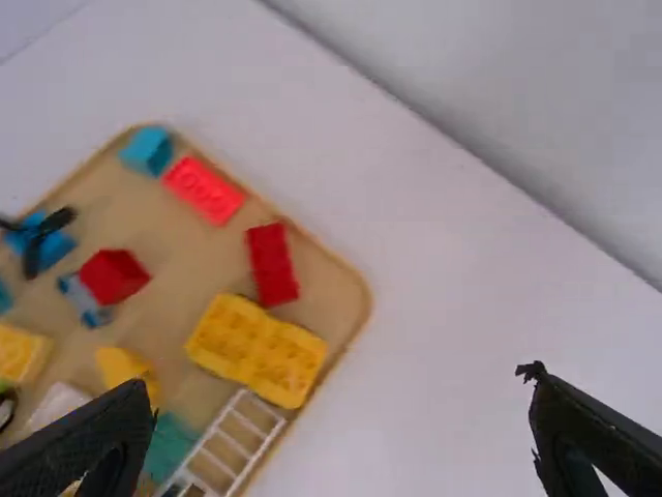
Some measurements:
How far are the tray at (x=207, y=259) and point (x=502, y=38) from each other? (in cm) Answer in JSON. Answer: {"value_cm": 30.4}
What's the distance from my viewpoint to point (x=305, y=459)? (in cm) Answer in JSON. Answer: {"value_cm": 30.4}
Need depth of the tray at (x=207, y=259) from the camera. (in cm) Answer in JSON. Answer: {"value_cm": 33.2}
